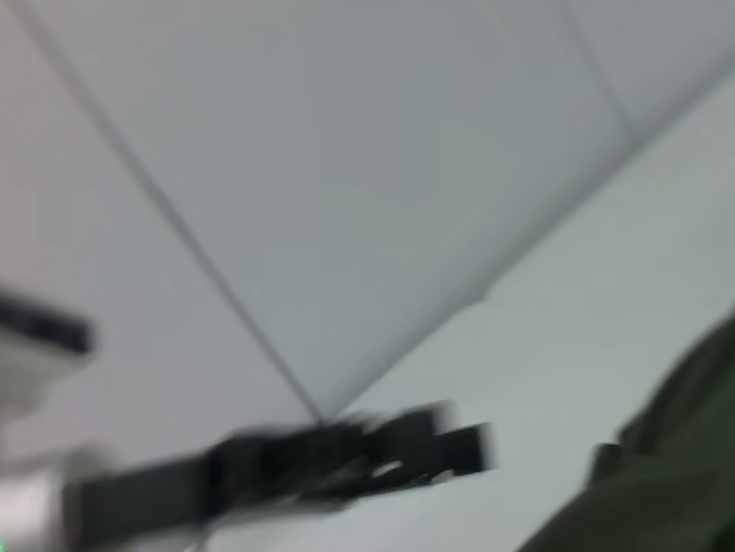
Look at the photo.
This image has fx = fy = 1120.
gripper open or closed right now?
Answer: Looks open
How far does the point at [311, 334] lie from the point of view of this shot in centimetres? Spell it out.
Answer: eighty-nine centimetres
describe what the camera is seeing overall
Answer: Blurry, tilted view of large pale grey panels with thin dark seams, meeting a plain whitish surface along a diagonal edge. Dark gripper parts come in from the left and bottom left. Something dark green fills the lower right corner.
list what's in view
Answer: grey panels, whitish surface, black gripper parts, dark green shape
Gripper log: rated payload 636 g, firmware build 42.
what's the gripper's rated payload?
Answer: The gripper's rated payload is 636 g.
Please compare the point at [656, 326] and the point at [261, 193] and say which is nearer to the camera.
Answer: the point at [656, 326]
